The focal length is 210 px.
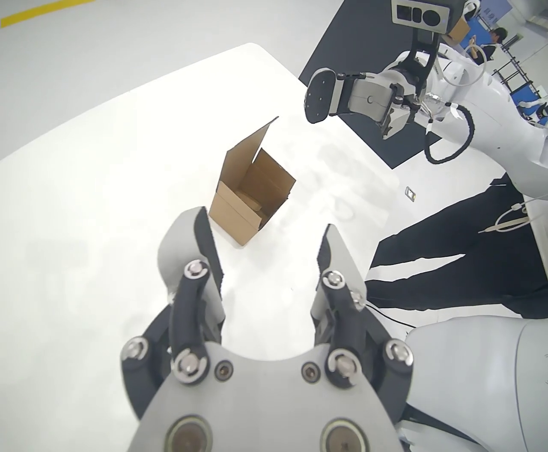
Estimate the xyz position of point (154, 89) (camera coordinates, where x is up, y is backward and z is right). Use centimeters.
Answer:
(27.4, -38.4, -22.2)

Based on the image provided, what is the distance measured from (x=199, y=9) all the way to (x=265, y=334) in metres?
2.416

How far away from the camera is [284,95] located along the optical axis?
1.742ft

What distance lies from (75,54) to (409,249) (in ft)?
6.720

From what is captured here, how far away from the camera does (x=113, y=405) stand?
225 millimetres

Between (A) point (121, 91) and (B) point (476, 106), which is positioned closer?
(B) point (476, 106)

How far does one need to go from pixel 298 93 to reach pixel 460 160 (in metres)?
3.432

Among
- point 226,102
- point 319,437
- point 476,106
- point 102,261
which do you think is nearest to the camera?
point 319,437

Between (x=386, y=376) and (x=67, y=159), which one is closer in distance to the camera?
(x=386, y=376)

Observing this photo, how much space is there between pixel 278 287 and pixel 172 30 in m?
1.974

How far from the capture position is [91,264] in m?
0.266

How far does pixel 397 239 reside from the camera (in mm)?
952

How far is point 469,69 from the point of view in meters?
0.280

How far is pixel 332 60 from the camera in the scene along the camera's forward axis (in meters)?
0.963

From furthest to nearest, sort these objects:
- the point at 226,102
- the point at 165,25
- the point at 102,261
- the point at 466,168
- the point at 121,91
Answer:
1. the point at 466,168
2. the point at 165,25
3. the point at 121,91
4. the point at 226,102
5. the point at 102,261

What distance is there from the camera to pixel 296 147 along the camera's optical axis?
0.489m

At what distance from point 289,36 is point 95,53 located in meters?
1.774

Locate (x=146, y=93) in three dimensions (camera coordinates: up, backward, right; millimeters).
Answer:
(258, -374, -231)

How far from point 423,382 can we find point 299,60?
244.6 cm

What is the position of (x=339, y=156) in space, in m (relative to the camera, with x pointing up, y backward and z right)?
(0.194, -0.539, 0.192)

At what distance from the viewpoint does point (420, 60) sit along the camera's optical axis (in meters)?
0.257

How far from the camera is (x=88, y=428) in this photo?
0.678ft

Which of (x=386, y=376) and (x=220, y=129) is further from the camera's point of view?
(x=220, y=129)
